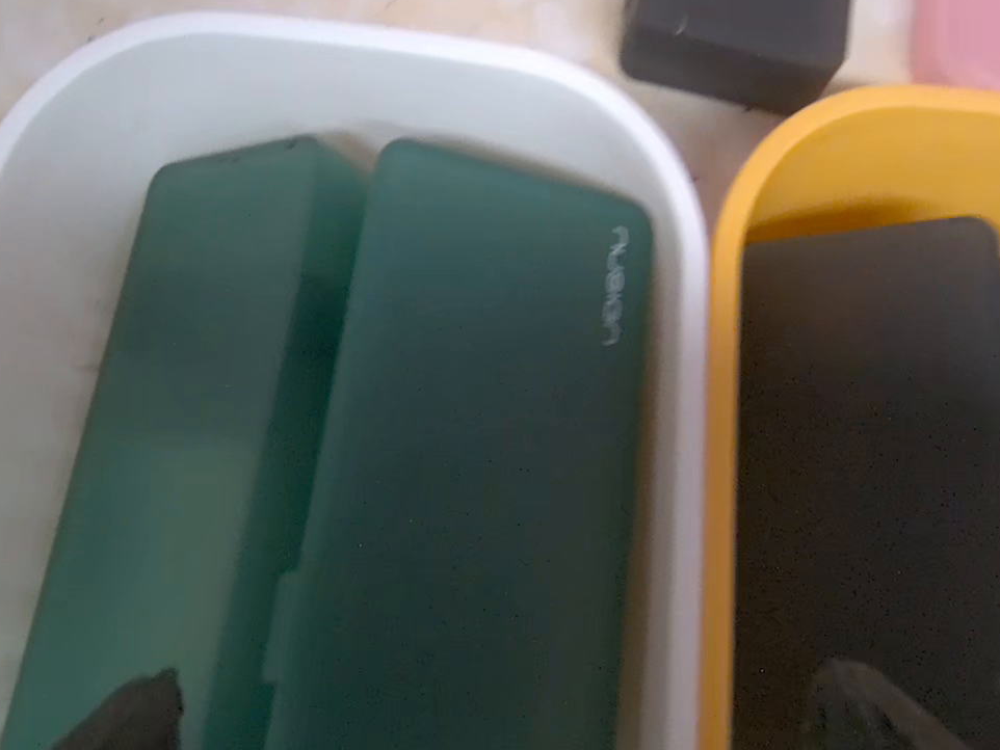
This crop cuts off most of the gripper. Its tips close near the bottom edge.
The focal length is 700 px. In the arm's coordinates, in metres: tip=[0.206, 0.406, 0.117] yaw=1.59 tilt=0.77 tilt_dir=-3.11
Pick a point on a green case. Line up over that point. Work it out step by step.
Green case: pixel (445, 643)
Spot straight below the gripper: (516, 687)
Error right in the image: about -0.015 m
Error up in the image: about 0.008 m
Image right, in the arm's axes = (cos(yaw), sin(yaw)) = (cos(1.59), sin(1.59)) = (-0.019, 1.000)
Image up, in the arm's axes = (-sin(yaw), cos(yaw)) = (-1.000, -0.019)
Move = error right * image right + error up * image up = -0.015 * (-0.019, 1.000) + 0.008 * (-1.000, -0.019) = (-0.008, -0.015) m
New position = tip + move = (0.206, 0.406) + (-0.008, -0.015) = (0.198, 0.391) m
Length of the move = sqrt((-0.008)^2 + (-0.015)^2) = 0.017 m
Lined up already (within 0.02 m)? 0.017 < 0.02, so yes
